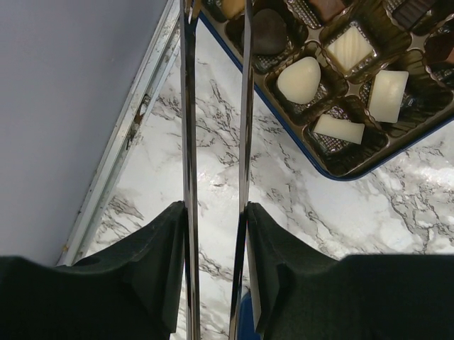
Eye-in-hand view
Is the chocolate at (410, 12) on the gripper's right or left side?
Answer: right
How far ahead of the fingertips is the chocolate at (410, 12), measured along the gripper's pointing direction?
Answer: about 10.1 cm
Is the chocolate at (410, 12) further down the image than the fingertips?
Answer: no
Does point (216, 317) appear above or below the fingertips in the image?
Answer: below
